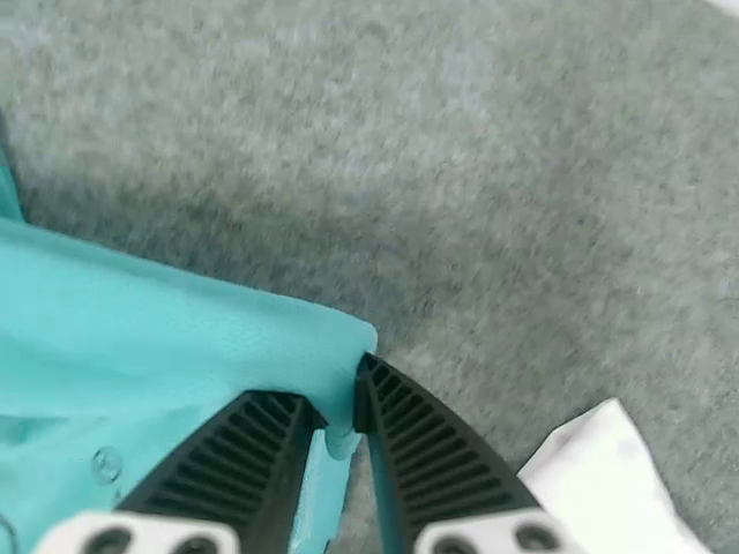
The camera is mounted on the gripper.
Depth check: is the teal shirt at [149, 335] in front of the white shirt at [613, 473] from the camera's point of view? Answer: Yes
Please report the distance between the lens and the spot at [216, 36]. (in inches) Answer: 9.2 inches
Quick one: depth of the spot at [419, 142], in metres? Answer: 0.250 metres
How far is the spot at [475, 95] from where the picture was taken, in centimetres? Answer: 25.7 centimetres
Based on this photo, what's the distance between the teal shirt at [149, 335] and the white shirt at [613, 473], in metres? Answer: 0.214 metres
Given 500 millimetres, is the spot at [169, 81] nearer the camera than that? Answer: Yes
